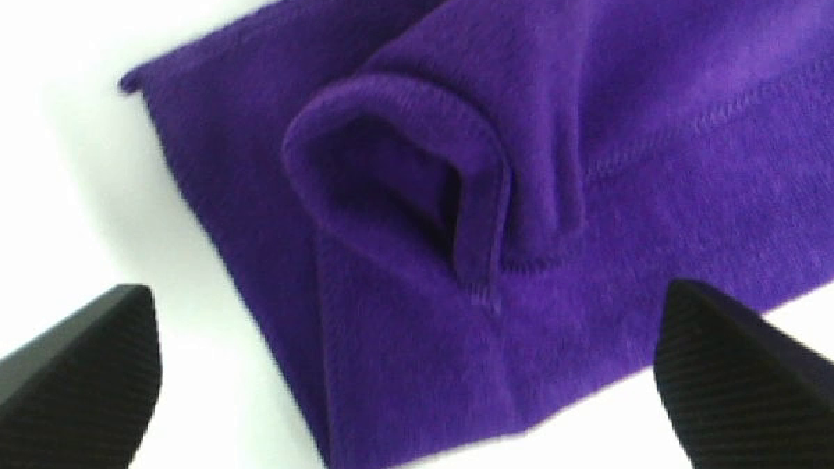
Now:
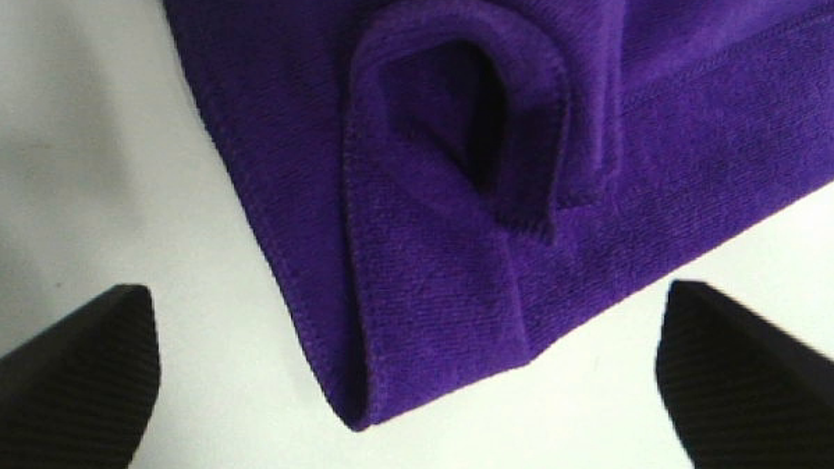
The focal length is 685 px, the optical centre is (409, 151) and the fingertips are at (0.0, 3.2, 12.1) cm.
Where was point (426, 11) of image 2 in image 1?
[339, 91]
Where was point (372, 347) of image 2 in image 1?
[336, 408]
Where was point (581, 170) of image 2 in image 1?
[538, 232]
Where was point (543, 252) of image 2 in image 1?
[544, 318]
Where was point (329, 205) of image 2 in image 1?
[306, 273]
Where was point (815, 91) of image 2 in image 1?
out of view
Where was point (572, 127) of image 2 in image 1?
[514, 190]
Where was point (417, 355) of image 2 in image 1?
[381, 418]
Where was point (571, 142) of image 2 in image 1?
[516, 205]
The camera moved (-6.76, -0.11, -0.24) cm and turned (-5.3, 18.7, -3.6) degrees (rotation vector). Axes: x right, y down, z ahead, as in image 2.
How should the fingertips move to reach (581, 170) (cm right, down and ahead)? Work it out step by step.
Same point in image 1: (538, 232)
Lens distortion: small
Without the rotation = (538, 232) rotated by (5.3, -18.7, 3.6) degrees = (309, 168)
Parallax in x = 309 − 581 = -272 px
Pixels from centre = 309 − 409 = -100 px
Depth = (focal length × move right − pixels from centre × move ahead) / parallax = (685 × (-6.76) − (-100) × (-0.24)) / (-272) = (-4630.6 − 24) / (-272) = -4654.6 / (-272) = 17.1 cm
Right of the camera = (x − centre x) × depth / focal length = (581 − 409) × 17.1 / 685 = 4.3 cm
Down from the camera = (y − centre y) × depth / focal length = (170 − 151) × 17.1 / 685 = 0.5 cm
From the fingertips = (right, down, depth) − fingertips = (4.3, 0.5, 17.1) − (0.0, 3.2, 12.1) = (4.3, -2.7, 5.0) cm
Would the fingertips close on that exact spot? no
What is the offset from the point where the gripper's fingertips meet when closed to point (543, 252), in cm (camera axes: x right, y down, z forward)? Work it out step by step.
Same point in image 1: (544, 318)
Lens distortion: small
Without the rotation = (544, 318) rotated by (5.3, -18.7, 3.6) degrees = (309, 252)
Parallax in x = 309 − 543 = -234 px
Pixels from centre = 309 − 409 = -100 px
Depth = (focal length × move right − pixels from centre × move ahead) / parallax = (685 × (-6.76) − (-100) × (-0.24)) / (-234) = (-4630.6 − 24) / (-234) = -4654.6 / (-234) = 19.9 cm
Right of the camera = (x − centre x) × depth / focal length = (543 − 409) × 19.9 / 685 = 3.9 cm
Down from the camera = (y − centre y) × depth / focal length = (252 − 151) × 19.9 / 685 = 2.9 cm
From the fingertips = (right, down, depth) − fingertips = (3.9, 2.9, 19.9) − (0.0, 3.2, 12.1) = (3.9, -0.3, 7.8) cm
Would the fingertips close on that exact spot? no
